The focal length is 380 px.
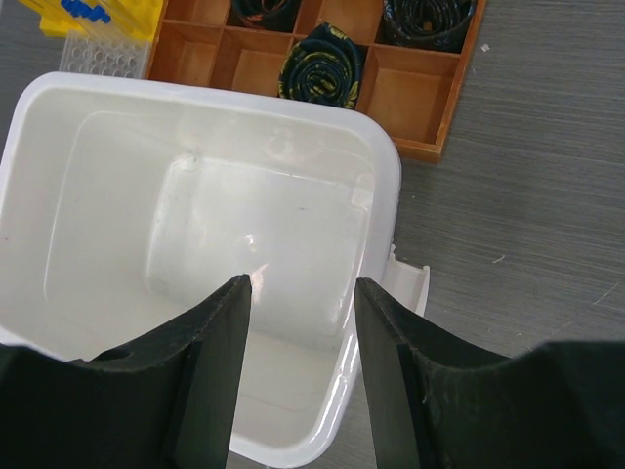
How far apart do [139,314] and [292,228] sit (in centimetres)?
21.2

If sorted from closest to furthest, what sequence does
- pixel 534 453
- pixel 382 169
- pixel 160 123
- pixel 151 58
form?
pixel 534 453 → pixel 382 169 → pixel 160 123 → pixel 151 58

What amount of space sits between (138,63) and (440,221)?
1.343 feet

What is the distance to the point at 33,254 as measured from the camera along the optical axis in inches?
14.08

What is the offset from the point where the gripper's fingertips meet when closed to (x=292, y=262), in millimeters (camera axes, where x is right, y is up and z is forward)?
(-14, -8, 280)

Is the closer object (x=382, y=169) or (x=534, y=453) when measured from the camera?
(x=534, y=453)

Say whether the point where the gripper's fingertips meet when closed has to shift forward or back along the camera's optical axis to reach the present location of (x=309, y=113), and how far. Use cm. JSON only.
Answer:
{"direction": "forward", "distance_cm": 9.4}

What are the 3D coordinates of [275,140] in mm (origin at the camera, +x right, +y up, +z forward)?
(-25, 80, 310)

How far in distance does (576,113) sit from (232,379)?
396 millimetres

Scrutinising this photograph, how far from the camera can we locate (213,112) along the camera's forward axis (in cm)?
27.9

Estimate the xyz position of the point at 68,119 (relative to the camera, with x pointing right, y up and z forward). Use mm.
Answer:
(-217, 109, 346)

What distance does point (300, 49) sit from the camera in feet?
1.25

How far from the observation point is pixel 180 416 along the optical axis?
0.225 ft

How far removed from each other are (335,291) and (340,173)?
12.6 centimetres

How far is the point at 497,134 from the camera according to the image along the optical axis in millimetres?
373

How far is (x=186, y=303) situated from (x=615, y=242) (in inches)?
17.84

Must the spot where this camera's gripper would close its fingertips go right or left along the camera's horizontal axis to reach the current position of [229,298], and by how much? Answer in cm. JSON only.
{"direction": "left", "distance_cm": 2.1}

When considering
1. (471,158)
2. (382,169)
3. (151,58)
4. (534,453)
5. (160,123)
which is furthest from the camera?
(151,58)

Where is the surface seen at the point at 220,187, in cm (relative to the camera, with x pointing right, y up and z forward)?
(-10.5, 6.2, 46.2)

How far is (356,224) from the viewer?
1.340 feet

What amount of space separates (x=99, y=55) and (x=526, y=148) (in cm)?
53.5

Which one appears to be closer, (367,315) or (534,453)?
(534,453)

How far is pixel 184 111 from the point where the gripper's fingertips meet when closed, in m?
0.21

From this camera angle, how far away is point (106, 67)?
0.50m

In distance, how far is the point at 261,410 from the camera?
0.906 feet

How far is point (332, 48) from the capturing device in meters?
0.37

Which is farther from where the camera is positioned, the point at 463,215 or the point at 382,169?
the point at 463,215
